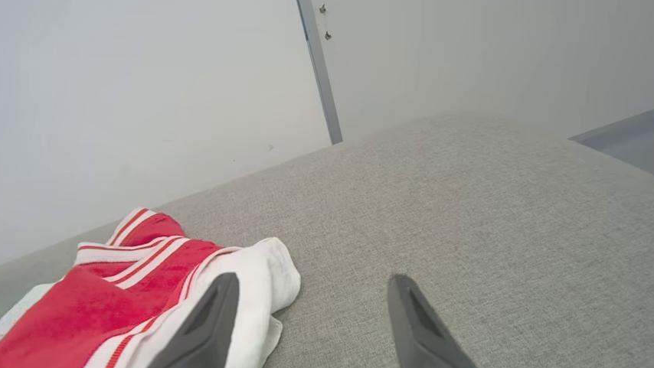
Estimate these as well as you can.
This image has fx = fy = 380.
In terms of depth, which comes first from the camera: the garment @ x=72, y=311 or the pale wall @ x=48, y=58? The garment is nearer.
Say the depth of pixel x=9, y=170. 51.9 centimetres, roughly.
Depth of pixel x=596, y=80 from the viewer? That's 81.5 centimetres.
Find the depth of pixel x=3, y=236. Its depth is about 54.7 centimetres.
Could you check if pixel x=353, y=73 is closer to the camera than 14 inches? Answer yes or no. no
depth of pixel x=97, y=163 Maybe 55.3 centimetres.
